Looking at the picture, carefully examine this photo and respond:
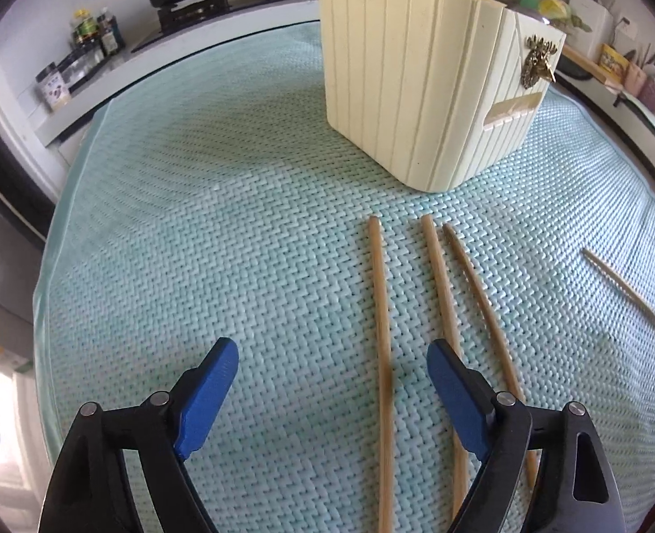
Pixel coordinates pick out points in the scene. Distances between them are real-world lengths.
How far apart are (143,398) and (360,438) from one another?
118 mm

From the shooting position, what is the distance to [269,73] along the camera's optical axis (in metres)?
0.275

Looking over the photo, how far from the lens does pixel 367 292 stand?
0.139 meters

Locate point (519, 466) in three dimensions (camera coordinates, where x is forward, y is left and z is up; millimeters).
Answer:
(40, -46, -48)

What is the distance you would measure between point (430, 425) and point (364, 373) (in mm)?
41

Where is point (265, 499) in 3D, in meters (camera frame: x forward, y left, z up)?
(0.093, 0.030, -0.109)

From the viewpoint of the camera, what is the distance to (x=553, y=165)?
0.185m

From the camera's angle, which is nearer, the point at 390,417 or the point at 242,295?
the point at 390,417

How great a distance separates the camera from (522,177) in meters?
0.176

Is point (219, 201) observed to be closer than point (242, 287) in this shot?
No

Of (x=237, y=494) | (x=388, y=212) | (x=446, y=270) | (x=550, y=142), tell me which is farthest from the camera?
(x=550, y=142)

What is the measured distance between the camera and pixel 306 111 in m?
0.221

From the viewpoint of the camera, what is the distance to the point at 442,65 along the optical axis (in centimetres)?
9.2

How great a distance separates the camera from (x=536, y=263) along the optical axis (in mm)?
139

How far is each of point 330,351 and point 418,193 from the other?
0.372 feet

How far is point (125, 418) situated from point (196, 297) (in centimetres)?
9.1

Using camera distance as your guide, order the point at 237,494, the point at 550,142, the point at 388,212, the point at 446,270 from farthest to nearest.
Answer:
the point at 550,142, the point at 388,212, the point at 446,270, the point at 237,494

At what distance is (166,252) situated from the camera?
15.8cm

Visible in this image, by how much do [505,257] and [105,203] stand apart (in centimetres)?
32.2

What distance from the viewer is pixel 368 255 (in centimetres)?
14.9

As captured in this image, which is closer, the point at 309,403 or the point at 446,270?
the point at 309,403

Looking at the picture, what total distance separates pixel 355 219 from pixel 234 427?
131mm

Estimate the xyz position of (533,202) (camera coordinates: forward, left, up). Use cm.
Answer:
(16.1, -15.4, 4.8)
